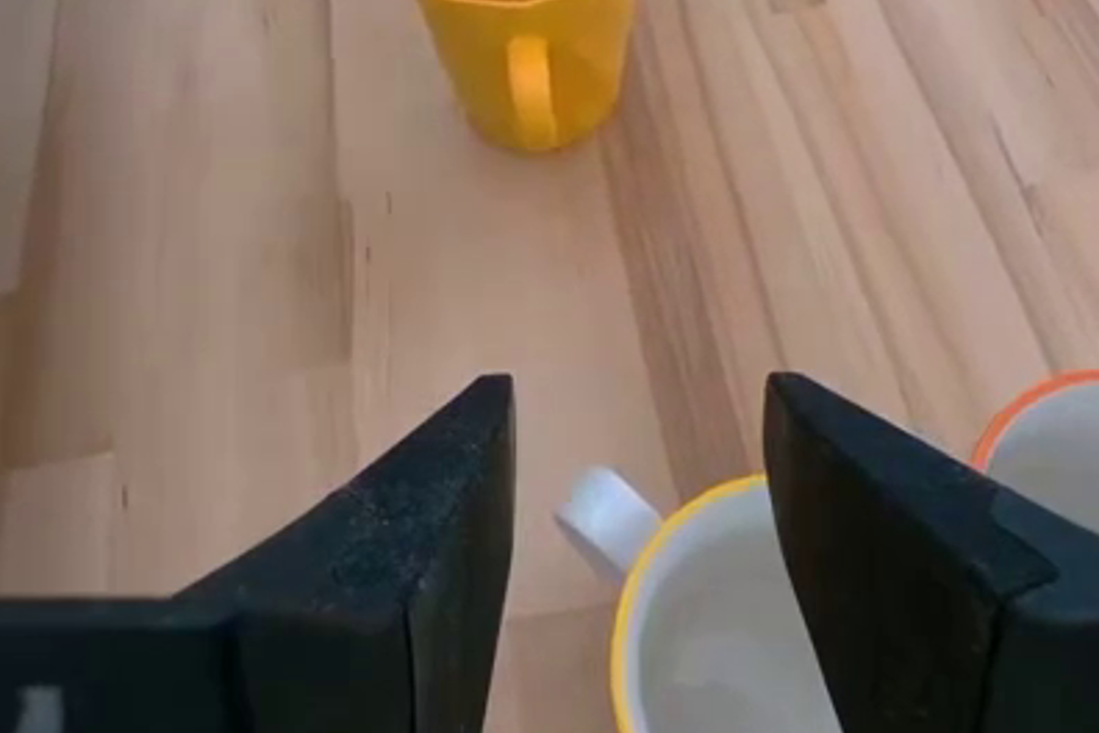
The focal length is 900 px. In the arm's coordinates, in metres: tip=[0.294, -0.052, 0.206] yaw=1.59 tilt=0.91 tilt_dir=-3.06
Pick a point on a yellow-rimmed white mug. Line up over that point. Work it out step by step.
Yellow-rimmed white mug: at (717, 681)
Going straight down, the gripper lands at: (656, 585)
Error right in the picture: about 0.017 m
Error up in the picture: about -0.014 m
Picture right, in the arm's axes = (cos(yaw), sin(yaw)) = (cos(1.59), sin(1.59)) = (-0.019, 1.000)
Picture up, in the arm's axes = (-sin(yaw), cos(yaw)) = (-1.000, -0.019)
Move = error right * picture right + error up * picture up = 0.017 * (-0.019, 1.000) + (-0.014) * (-1.000, -0.019) = (0.014, 0.017) m
Target = tip + move = (0.294, -0.052) + (0.014, 0.017) = (0.308, -0.035) m
Distance to move = sqrt(0.014^2 + 0.017^2) = 0.022 m
Lined up before moving (within 0.02 m)? 0.022 >= 0.02, so no
